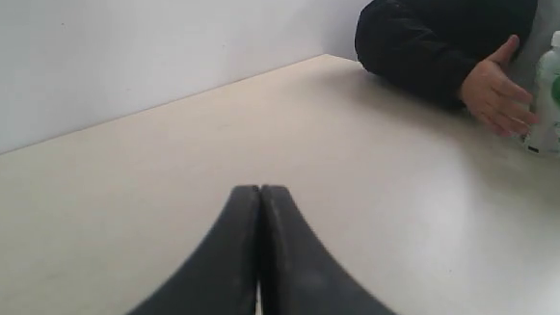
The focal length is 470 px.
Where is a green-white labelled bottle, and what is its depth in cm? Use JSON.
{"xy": [552, 97], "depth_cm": 59.6}
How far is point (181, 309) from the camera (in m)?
0.066
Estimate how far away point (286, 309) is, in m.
0.067
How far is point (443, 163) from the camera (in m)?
0.618
